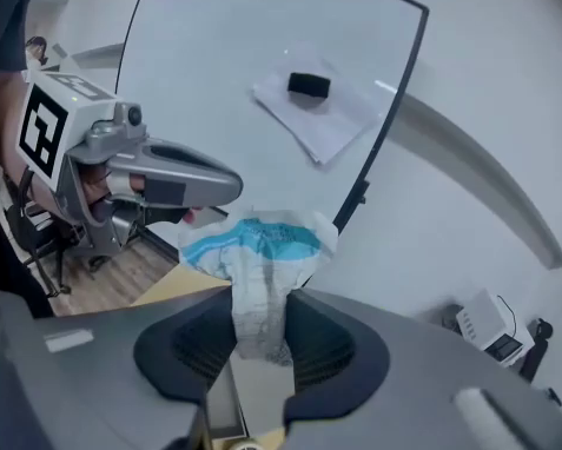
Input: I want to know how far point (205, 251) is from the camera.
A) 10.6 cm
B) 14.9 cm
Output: A) 10.6 cm
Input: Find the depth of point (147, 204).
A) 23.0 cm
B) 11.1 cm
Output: B) 11.1 cm
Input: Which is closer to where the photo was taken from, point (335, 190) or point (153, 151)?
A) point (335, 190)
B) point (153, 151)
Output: B) point (153, 151)
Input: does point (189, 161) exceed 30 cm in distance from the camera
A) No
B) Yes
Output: A) No
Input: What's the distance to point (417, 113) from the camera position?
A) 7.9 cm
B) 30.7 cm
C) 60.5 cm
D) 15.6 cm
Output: C) 60.5 cm
